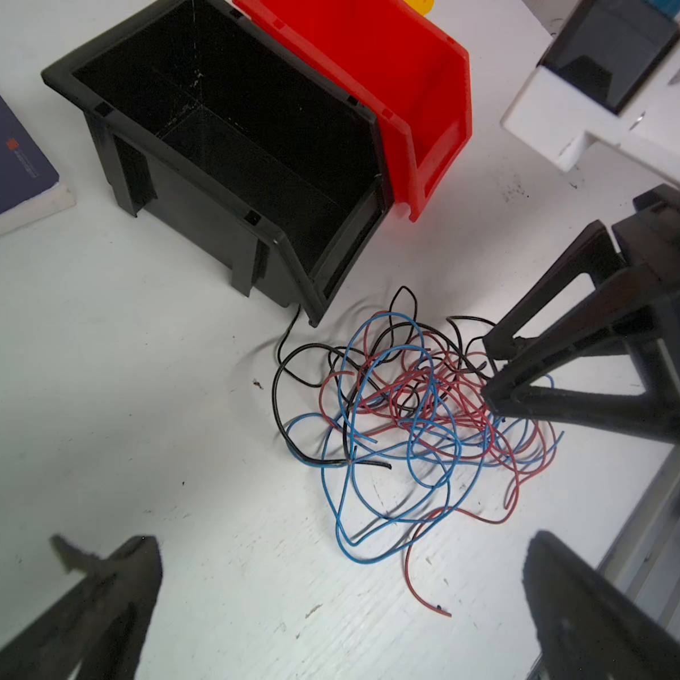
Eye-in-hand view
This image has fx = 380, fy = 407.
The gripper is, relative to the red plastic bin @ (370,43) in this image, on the left.
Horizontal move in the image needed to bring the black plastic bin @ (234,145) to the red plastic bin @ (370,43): right.
